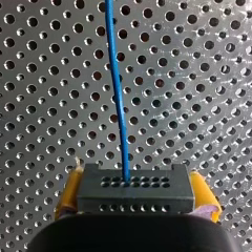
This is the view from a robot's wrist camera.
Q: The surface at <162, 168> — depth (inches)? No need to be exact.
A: 13
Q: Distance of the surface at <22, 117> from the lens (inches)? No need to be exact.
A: 12
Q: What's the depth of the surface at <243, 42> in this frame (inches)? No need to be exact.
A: 12
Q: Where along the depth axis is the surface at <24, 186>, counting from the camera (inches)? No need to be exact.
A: 13
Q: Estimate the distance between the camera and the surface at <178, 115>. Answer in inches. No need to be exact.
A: 12
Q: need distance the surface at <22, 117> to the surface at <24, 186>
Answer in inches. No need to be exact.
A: 3
